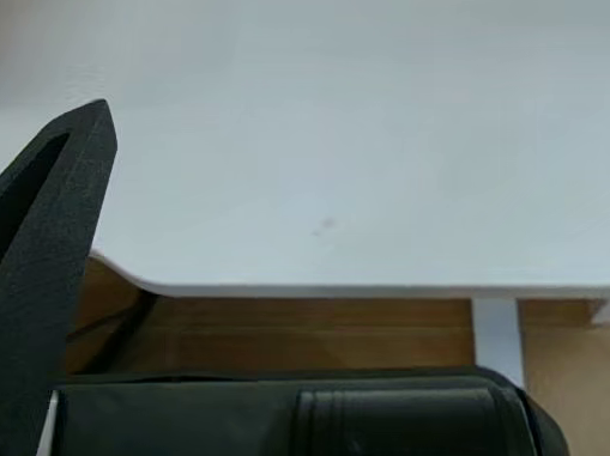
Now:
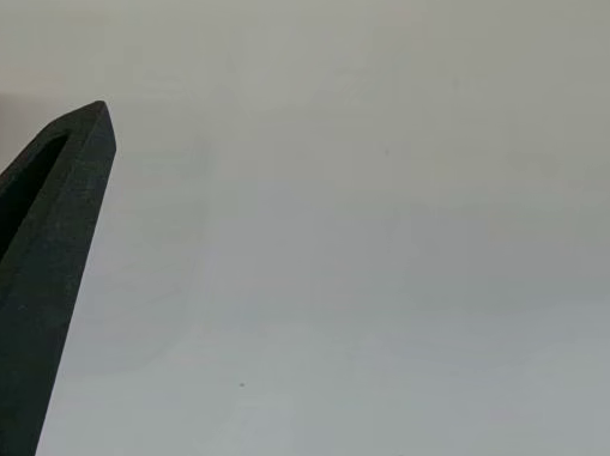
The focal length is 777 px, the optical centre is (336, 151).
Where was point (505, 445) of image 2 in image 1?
[464, 130]
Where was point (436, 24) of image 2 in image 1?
out of view
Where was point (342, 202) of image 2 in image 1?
out of view
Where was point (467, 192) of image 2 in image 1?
out of view
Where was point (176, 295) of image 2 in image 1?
[216, 34]
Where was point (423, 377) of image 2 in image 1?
[407, 86]
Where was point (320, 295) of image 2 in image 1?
[327, 28]
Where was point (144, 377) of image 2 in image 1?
[202, 98]
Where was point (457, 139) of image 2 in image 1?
out of view
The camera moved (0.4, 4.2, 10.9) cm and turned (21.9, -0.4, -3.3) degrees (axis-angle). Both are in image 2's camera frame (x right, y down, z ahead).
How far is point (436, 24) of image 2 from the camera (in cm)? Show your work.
Match in image 1: out of view, so can't triangulate
Depth: about 59.6 cm
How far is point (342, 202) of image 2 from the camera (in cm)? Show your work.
Match in image 1: out of view, so can't triangulate
Depth: about 44.4 cm
